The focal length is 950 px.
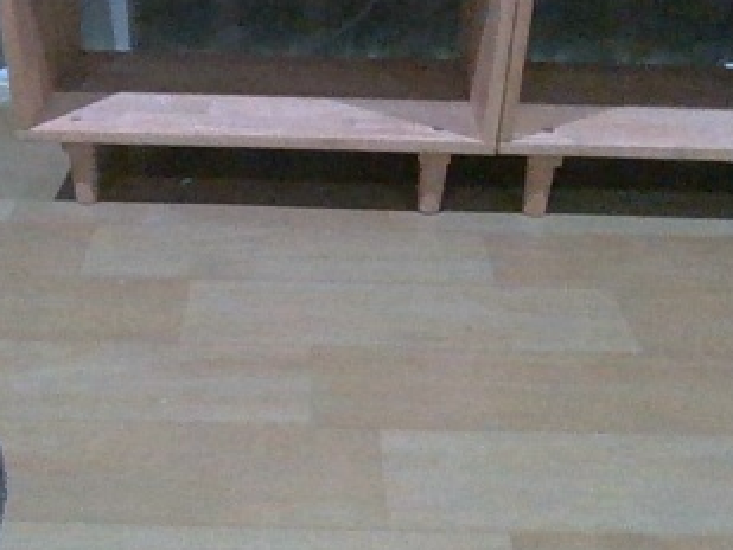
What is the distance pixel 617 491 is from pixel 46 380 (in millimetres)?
545

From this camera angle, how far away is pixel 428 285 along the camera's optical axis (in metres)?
1.099

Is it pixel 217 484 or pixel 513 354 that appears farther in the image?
pixel 513 354

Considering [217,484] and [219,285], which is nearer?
[217,484]

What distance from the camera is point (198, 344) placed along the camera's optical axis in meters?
0.978

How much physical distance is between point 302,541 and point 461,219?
581 millimetres

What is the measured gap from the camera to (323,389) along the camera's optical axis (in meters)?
0.927

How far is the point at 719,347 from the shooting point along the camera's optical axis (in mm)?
1032

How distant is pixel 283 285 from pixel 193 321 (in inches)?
4.76

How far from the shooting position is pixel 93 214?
1.197 m

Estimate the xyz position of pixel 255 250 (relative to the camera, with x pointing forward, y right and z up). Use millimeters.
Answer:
(1144, -136, 30)

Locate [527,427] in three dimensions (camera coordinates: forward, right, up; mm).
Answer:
(900, 150, -143)

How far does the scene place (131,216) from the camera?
119.6cm

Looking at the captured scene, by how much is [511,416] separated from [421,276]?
0.833 ft

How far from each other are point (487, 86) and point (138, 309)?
1.779ft

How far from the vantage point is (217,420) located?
879 mm

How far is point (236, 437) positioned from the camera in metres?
0.863

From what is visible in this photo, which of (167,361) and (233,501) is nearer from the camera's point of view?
(233,501)

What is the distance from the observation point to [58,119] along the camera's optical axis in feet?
4.098

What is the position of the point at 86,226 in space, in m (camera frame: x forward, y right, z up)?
(1.172, -0.353, 0.061)

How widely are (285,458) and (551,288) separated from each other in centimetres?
41.6
